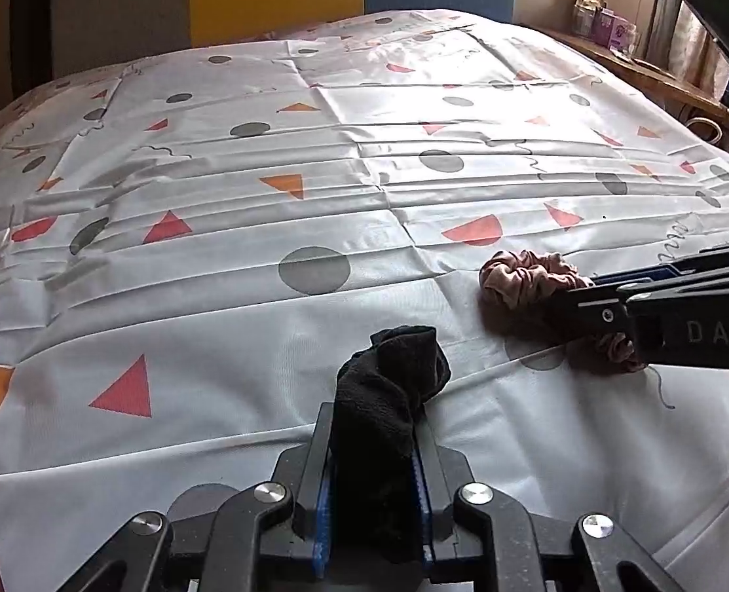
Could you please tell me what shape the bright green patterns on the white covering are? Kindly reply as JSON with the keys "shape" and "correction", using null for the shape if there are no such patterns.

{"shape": null, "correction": "The patterns on the white covering are not bright green; they are red, orange and grey."}

For this image, determine the depth of the scrunchie at (523,278). Use centimeters. Format: JSON

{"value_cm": 16}

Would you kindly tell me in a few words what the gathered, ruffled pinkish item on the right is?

A pink scrunchie

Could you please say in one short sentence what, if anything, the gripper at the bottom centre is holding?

It is holding a piece of soft black fabric.

Which is further into the scene, the black sock at (390,395) or point (257,310)? Format: JSON

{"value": "point (257,310)"}

